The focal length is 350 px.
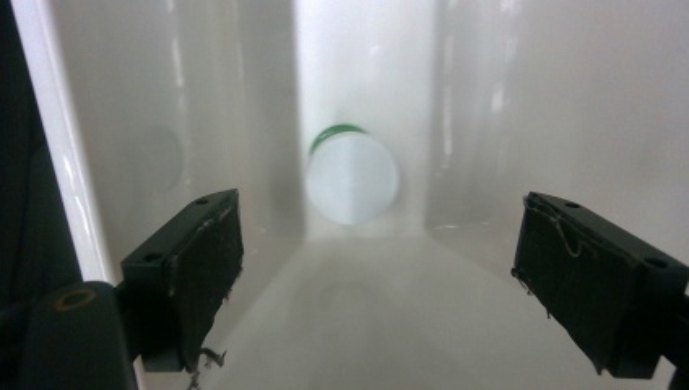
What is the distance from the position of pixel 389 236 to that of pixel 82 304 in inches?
7.13

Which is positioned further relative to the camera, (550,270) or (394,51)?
(394,51)

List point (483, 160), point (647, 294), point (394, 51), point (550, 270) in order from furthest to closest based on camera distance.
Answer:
point (483, 160)
point (394, 51)
point (550, 270)
point (647, 294)

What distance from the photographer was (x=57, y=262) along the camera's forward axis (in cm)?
25.6

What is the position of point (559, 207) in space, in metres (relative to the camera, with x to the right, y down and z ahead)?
(0.052, 0.003, 0.085)

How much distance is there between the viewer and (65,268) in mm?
259

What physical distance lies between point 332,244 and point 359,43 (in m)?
0.118

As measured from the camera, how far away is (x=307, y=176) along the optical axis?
206 mm

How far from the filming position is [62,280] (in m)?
0.262

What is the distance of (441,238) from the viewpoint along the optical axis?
0.735 ft

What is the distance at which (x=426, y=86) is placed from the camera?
199 mm

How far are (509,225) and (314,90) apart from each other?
14.5cm

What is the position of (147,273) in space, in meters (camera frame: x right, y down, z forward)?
(-0.036, 0.014, 0.064)

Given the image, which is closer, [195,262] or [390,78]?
[195,262]

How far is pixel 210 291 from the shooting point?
3.16 inches

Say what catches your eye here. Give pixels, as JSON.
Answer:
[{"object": "bin wall", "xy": [147, 98]}]

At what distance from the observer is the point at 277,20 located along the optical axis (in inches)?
7.26
